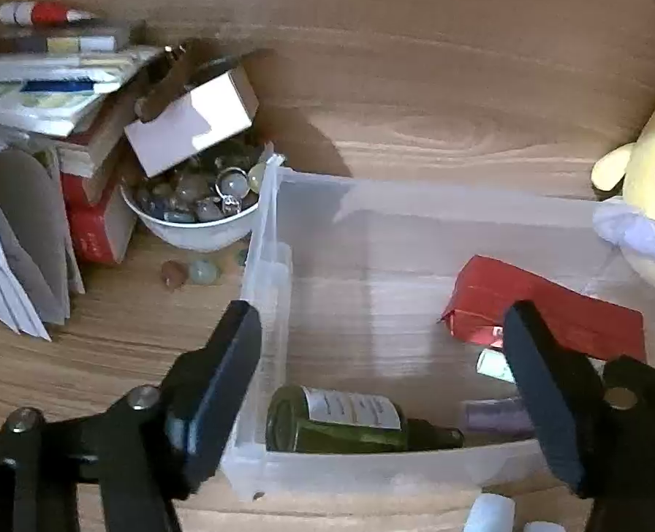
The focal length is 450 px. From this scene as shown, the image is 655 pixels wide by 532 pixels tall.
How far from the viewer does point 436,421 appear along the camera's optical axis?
235 mm

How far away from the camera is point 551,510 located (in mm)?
196

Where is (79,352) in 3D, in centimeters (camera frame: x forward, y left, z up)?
(24.0, 15.0, -5.7)

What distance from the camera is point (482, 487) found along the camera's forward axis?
8.17 inches

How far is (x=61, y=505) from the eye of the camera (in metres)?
0.065

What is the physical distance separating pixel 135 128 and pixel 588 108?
13.47 inches

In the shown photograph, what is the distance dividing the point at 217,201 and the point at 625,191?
315mm

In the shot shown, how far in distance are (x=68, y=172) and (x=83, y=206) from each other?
2.5 cm

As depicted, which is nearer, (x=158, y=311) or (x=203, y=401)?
(x=203, y=401)

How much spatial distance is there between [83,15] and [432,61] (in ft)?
0.810

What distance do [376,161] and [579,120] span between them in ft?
0.587

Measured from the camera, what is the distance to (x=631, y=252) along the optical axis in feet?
0.888

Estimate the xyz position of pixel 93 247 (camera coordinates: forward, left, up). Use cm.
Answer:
(25.7, 14.8, 0.7)

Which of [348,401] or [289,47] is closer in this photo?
[348,401]

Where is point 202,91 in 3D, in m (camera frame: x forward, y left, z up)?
(0.228, 0.071, 0.093)

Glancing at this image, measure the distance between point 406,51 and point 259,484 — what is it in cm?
27.7

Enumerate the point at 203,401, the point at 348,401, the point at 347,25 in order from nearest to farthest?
1. the point at 203,401
2. the point at 348,401
3. the point at 347,25

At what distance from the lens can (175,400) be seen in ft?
0.267

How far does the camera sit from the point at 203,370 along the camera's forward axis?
0.090 meters

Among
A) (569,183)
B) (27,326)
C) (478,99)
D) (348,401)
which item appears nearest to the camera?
(348,401)

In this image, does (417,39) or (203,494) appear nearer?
(203,494)

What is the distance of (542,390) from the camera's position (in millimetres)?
85

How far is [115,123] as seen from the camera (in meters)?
0.230
